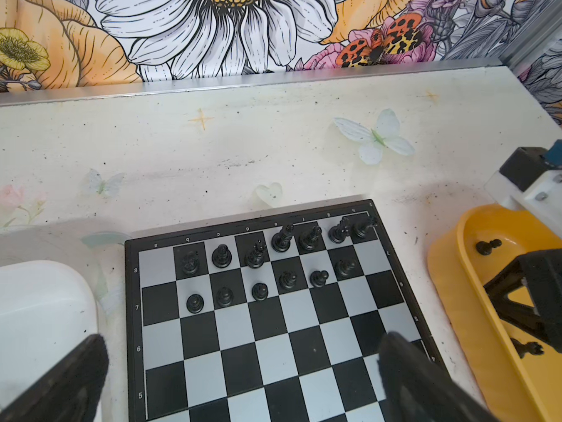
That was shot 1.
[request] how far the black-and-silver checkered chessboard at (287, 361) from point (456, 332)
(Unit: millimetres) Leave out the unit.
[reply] 182
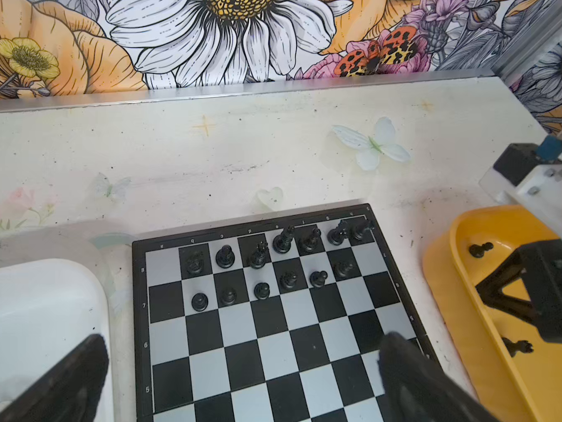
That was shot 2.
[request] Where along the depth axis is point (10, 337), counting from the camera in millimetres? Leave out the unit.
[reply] 231
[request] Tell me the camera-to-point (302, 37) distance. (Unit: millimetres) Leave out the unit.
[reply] 423
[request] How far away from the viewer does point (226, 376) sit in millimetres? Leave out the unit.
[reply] 253
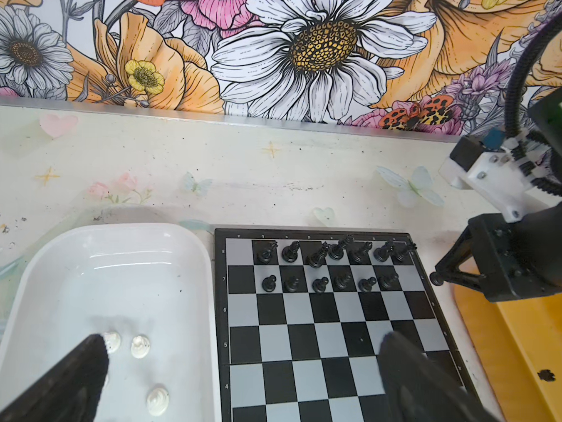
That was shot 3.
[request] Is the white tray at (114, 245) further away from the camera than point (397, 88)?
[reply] No
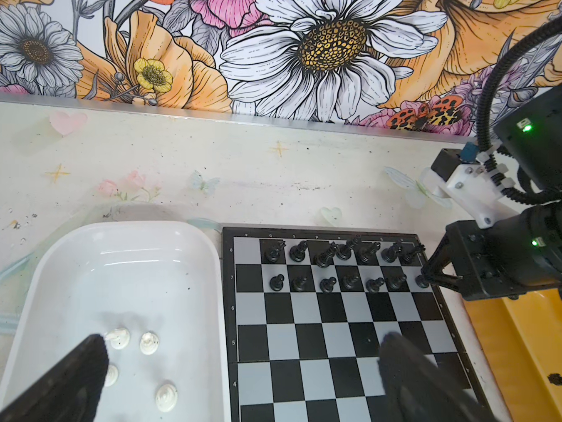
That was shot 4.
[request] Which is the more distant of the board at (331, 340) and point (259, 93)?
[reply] point (259, 93)
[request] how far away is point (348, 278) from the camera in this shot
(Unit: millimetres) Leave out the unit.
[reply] 361
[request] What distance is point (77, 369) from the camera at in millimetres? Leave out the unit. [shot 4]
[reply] 77
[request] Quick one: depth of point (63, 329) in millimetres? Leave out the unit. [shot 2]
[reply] 244
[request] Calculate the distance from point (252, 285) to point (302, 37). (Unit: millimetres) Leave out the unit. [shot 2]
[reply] 351
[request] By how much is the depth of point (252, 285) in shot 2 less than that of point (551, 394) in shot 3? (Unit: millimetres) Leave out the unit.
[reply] 95
